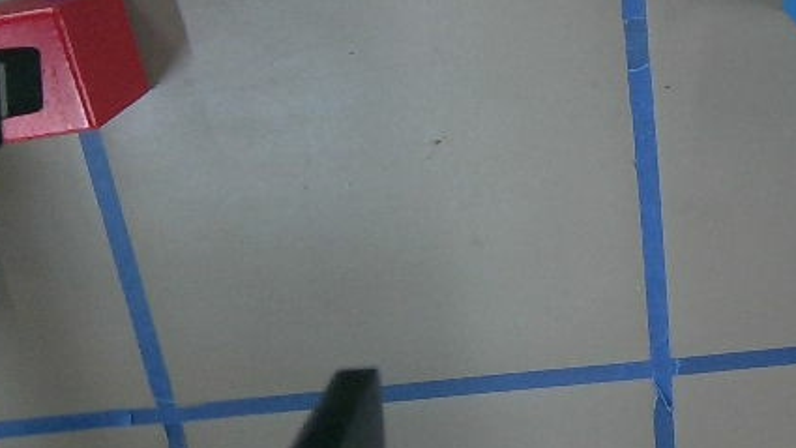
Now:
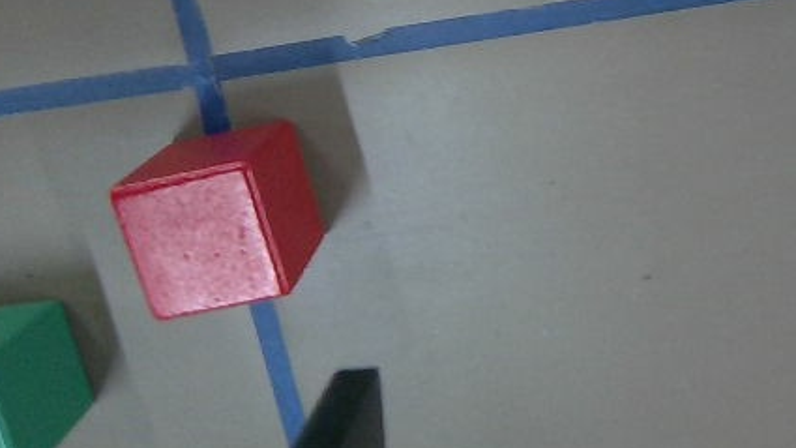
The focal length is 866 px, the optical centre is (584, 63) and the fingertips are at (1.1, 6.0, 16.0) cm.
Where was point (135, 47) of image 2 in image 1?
out of view
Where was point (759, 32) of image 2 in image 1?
out of view
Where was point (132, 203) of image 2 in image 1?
out of view
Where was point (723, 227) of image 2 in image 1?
[505, 101]
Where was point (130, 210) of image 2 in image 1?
out of view
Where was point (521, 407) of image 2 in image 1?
[326, 253]
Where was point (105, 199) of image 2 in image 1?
out of view
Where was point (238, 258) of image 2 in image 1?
[51, 94]
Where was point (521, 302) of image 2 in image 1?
[325, 159]
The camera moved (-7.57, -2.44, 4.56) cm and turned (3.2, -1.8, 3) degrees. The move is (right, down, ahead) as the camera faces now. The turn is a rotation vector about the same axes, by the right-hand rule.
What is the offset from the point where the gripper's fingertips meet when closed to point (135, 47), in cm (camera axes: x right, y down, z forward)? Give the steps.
Same point in image 1: out of view, so can't triangulate
Depth ≈ 32.0 cm
Right of the camera = (x − centre x) × depth ÷ focal length = (135 − 584) × 32.0 ÷ 866 = -16.6 cm
Down from the camera = (y − centre y) × depth ÷ focal length = (47 − 63) × 32.0 ÷ 866 = -0.6 cm
From the fingertips = (right, down, depth) − fingertips = (-16.6, -0.6, 32.0) − (1.1, 6.0, 16.0) = (-17.7, -6.6, 16.0) cm
Is that point where the fingertips would close? no
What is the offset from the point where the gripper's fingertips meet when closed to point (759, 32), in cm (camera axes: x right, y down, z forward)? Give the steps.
Same point in image 1: out of view, so can't triangulate
Depth ≈ 32.0 cm
Right of the camera = (x − centre x) × depth ÷ focal length = (759 − 584) × 32.0 ÷ 866 = 6.5 cm
Down from the camera = (y − centre y) × depth ÷ focal length = (32 − 63) × 32.0 ÷ 866 = -1.1 cm
From the fingertips = (right, down, depth) − fingertips = (6.5, -1.1, 32.0) − (1.1, 6.0, 16.0) = (5.4, -7.1, 16.0) cm
Is that point where the fingertips would close? no
